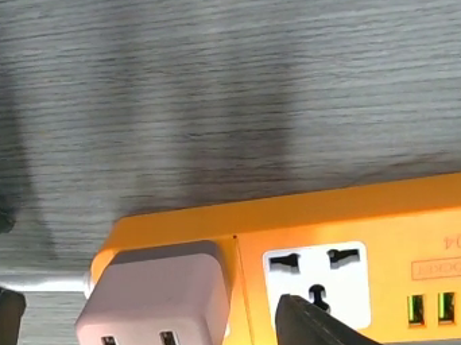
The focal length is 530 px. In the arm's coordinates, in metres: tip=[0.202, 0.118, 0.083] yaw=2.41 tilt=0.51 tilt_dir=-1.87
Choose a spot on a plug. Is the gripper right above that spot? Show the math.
Plug: at (152, 314)
Going straight down, the gripper lands at: (149, 290)
Offset right in the image ~ 0.003 m
Offset up in the image ~ -0.002 m
Image right, in the arm's axes = (cos(yaw), sin(yaw)) = (cos(2.41), sin(2.41)) = (-0.744, 0.668)
Image up, in the arm's axes = (-sin(yaw), cos(yaw)) = (-0.668, -0.744)
Move = offset right * image right + offset up * image up = 0.003 * (-0.744, 0.668) + (-0.002) * (-0.668, -0.744) = (-0.001, 0.003) m
Target = tip + move = (0.202, 0.118) + (-0.001, 0.003) = (0.201, 0.121) m
Length of the move = sqrt((-0.001)**2 + 0.003**2) = 0.003 m
Lined up (within 0.02 m)? 0.003 < 0.02, so yes
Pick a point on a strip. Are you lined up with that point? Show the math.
Strip: at (422, 240)
Going straight down, the gripper lands at: (149, 290)
Offset right in the image ~ 0.081 m
Offset up in the image ~ 0.009 m
Image right, in the arm's axes = (cos(yaw), sin(yaw)) = (cos(2.41), sin(2.41)) = (-0.744, 0.668)
Image up, in the arm's axes = (-sin(yaw), cos(yaw)) = (-0.668, -0.744)
Move = offset right * image right + offset up * image up = 0.081 * (-0.744, 0.668) + 0.009 * (-0.668, -0.744) = (-0.066, 0.047) m
Target = tip + move = (0.202, 0.118) + (-0.066, 0.047) = (0.136, 0.165) m
Length of the move = sqrt((-0.066)**2 + 0.047**2) = 0.081 m
Lined up (within 0.02 m)? 0.081 >= 0.02, so no
